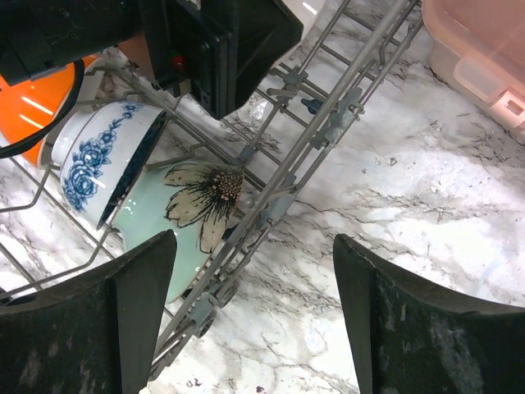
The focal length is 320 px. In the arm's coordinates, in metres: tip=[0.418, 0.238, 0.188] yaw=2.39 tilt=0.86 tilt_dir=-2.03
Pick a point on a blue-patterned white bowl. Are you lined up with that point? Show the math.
Blue-patterned white bowl: pixel (102, 148)
Where the gripper would land if lowered straight down: (317, 209)
Error right in the picture ≈ -0.128 m
Error up in the picture ≈ 0.054 m
Picture right, in the arm's axes = (cos(yaw), sin(yaw)) = (cos(2.39), sin(2.39)) = (-0.731, 0.683)
Picture up, in the arm's axes = (-sin(yaw), cos(yaw)) = (-0.683, -0.731)
Move = error right × picture right + error up × picture up = -0.128 × (-0.731, 0.683) + 0.054 × (-0.683, -0.731) = (0.057, -0.127) m
Goal = tip + move = (0.418, 0.238) + (0.057, -0.127) = (0.475, 0.111) m
Length of the move = √(0.057² + (-0.127)²) = 0.139 m
Lined up (within 0.02 m)? 0.139 ≥ 0.02, so no
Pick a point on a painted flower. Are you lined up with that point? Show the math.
Painted flower: pixel (207, 199)
Where the gripper would land if lowered straight down: (317, 209)
Error right in the picture ≈ -0.052 m
Error up in the picture ≈ 0.017 m
Picture right, in the arm's axes = (cos(yaw), sin(yaw)) = (cos(2.39), sin(2.39)) = (-0.731, 0.683)
Picture up, in the arm's axes = (-sin(yaw), cos(yaw)) = (-0.683, -0.731)
Move = error right × picture right + error up × picture up = -0.052 × (-0.731, 0.683) + 0.017 × (-0.683, -0.731) = (0.026, -0.048) m
Goal = tip + move = (0.418, 0.238) + (0.026, -0.048) = (0.444, 0.190) m
Length of the move = √(0.026² + (-0.048)²) = 0.055 m
Lined up (within 0.02 m)? 0.055 ≥ 0.02, so no
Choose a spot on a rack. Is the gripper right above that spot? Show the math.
Rack: pixel (210, 295)
Where the gripper would land if lowered straight down: (317, 209)
Error right in the picture ≈ -0.074 m
Error up in the picture ≈ -0.064 m
Picture right, in the arm's axes = (cos(yaw), sin(yaw)) = (cos(2.39), sin(2.39)) = (-0.731, 0.683)
Picture up, in the arm's axes = (-sin(yaw), cos(yaw)) = (-0.683, -0.731)
Move = error right × picture right + error up × picture up = -0.074 × (-0.731, 0.683) + (-0.064) × (-0.683, -0.731) = (0.098, -0.004) m
Goal = tip + move = (0.418, 0.238) + (0.098, -0.004) = (0.516, 0.234) m
Length of the move = √(0.098² + (-0.004)²) = 0.098 m
Lined up (within 0.02 m)? 0.098 ≥ 0.02, so no
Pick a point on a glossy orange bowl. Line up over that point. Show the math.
Glossy orange bowl: pixel (31, 103)
Where the gripper would land if lowered straight down: (317, 209)
Error right in the picture ≈ -0.199 m
Error up in the picture ≈ 0.093 m
Picture right, in the arm's axes = (cos(yaw), sin(yaw)) = (cos(2.39), sin(2.39)) = (-0.731, 0.683)
Picture up, in the arm's axes = (-sin(yaw), cos(yaw)) = (-0.683, -0.731)
Move = error right × picture right + error up × picture up = -0.199 × (-0.731, 0.683) + 0.093 × (-0.683, -0.731) = (0.082, -0.204) m
Goal = tip + move = (0.418, 0.238) + (0.082, -0.204) = (0.500, 0.034) m
Length of the move = √(0.082² + (-0.204)²) = 0.220 m
Already lined up (within 0.02 m)? 0.220 ≥ 0.02, so no
